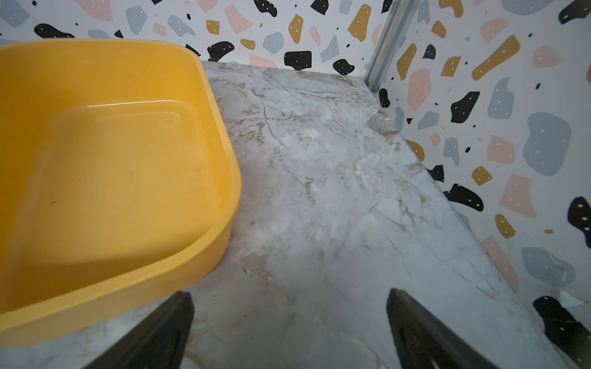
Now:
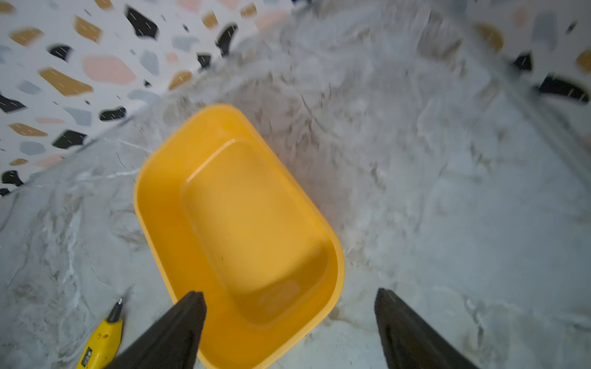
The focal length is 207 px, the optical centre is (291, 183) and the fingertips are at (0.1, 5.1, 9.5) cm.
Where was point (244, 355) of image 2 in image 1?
out of view
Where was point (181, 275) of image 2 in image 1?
out of view
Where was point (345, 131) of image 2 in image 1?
[292, 144]
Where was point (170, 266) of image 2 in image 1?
out of view
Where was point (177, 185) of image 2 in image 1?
[66, 103]
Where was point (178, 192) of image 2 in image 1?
[61, 111]
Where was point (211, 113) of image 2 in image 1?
[166, 48]
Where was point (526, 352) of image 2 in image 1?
out of view
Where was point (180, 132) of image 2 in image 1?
[113, 42]
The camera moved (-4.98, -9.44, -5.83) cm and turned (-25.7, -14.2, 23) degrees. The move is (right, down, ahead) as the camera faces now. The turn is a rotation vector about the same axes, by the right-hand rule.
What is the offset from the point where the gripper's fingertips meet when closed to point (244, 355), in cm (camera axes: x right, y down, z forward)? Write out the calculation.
Same point in image 1: out of view, so can't triangulate
Estimated depth ≈ 19.4 cm
Right of the camera ≈ -4.4 cm
Down from the camera ≈ 15.0 cm
From the fingertips = (right, down, depth) - fingertips = (-4.4, 15.0, 19.4) - (0.1, 5.1, 9.5) = (-4.5, 9.9, 9.9) cm
Between the fingers? no
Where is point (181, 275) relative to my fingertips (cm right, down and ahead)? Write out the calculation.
Same point in image 1: out of view, so can't triangulate
Estimated depth ≈ 22.7 cm
Right of the camera ≈ -12.1 cm
Down from the camera ≈ 9.5 cm
From the fingertips = (right, down, depth) - fingertips = (-12.1, 9.5, 22.7) - (0.1, 5.1, 9.5) = (-12.2, 4.4, 13.2) cm
Between the fingers? no
